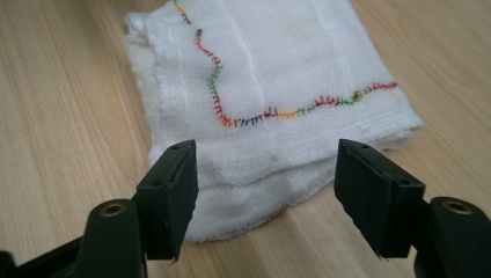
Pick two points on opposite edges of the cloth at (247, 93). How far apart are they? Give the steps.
Real span ≈ 13.7 cm
Endpoints: (151, 140), (368, 36)
Apparent span = sqrt((368 - 151)^2 + (140 - 36)^2) = 241 px
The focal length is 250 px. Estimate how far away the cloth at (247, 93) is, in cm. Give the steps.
Distance from the camera = focal length * real span / apparent span = 250 * 13.7 / 241 = 14.2 cm
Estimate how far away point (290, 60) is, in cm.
13.6
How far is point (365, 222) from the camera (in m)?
0.078
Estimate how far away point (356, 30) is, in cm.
14.9
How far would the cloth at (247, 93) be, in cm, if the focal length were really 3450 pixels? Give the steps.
Distance from the camera = focal length * real span / apparent span = 3450 * 13.7 / 241 = 196.1 cm
